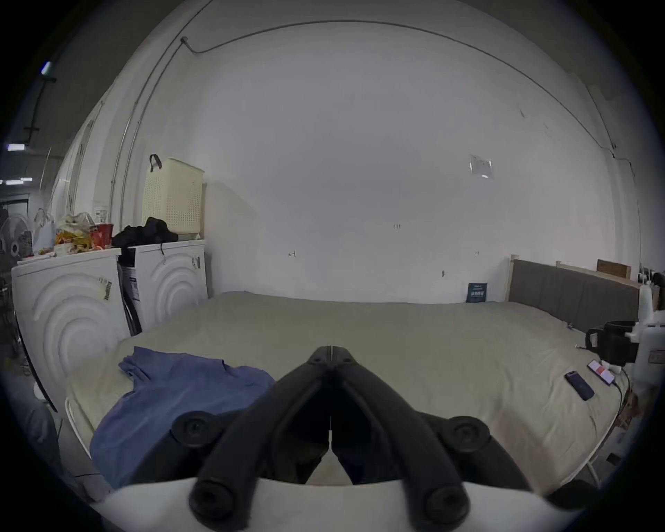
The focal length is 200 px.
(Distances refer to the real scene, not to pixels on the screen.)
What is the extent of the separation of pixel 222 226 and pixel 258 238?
0.310m

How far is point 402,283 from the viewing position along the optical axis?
1184 mm

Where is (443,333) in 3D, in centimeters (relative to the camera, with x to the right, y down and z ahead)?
(46.1, 27.5, 70.7)

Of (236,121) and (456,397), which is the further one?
(236,121)

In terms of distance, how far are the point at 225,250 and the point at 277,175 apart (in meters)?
0.630

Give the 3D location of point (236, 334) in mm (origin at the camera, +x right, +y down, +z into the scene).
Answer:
(-357, 252, 648)

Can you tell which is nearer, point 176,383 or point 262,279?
point 176,383

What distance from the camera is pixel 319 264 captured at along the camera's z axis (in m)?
1.211

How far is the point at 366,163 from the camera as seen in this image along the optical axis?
1.104 m

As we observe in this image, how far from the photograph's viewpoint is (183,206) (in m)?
0.952

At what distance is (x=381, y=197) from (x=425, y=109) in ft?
2.615

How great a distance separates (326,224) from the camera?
117.5cm

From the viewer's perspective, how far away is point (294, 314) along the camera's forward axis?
0.916 m

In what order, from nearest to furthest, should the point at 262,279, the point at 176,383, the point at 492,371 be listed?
1. the point at 176,383
2. the point at 492,371
3. the point at 262,279

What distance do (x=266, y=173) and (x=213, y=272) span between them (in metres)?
0.801

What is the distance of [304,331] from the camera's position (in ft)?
2.411

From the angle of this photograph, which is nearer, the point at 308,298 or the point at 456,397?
the point at 456,397

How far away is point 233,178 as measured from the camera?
3.859ft

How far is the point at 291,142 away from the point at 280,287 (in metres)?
0.972

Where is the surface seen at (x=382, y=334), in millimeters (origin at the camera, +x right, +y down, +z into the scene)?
(194, 263, 718)

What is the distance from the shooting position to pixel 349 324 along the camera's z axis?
0.826 metres

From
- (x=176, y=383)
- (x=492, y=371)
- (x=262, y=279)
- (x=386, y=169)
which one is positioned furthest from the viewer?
(x=262, y=279)

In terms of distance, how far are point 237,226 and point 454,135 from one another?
1.664 meters
